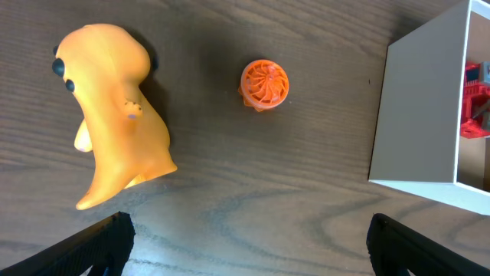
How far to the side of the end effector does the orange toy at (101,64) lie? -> left by 11.1 centimeters
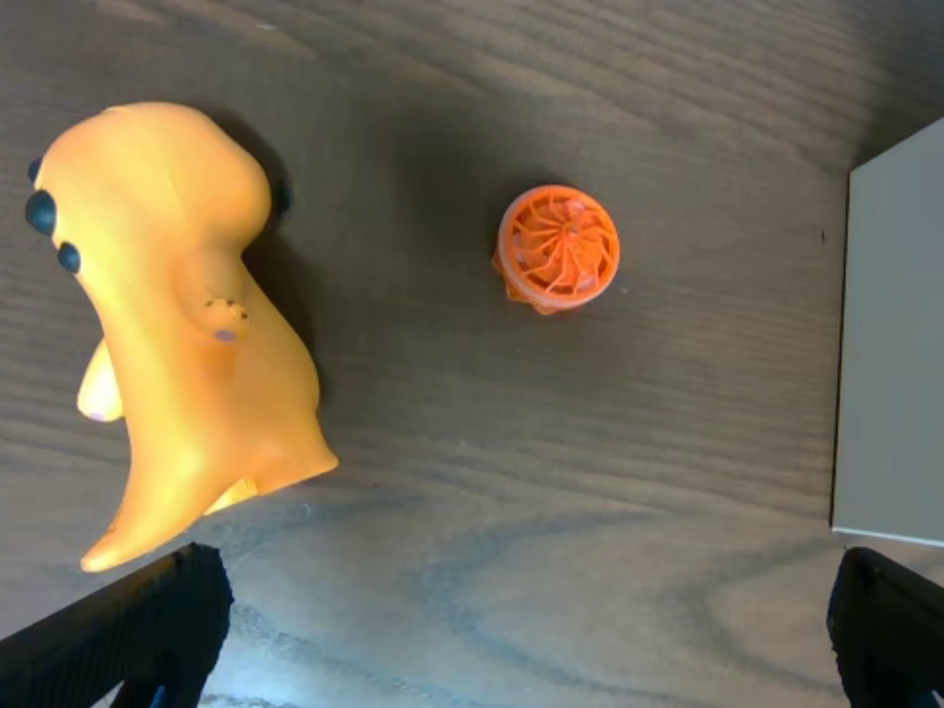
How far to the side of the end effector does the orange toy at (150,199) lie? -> left by 11.3 centimeters
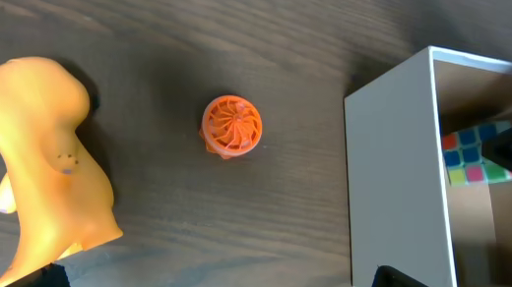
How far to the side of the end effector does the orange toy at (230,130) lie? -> right by 1.3 centimeters
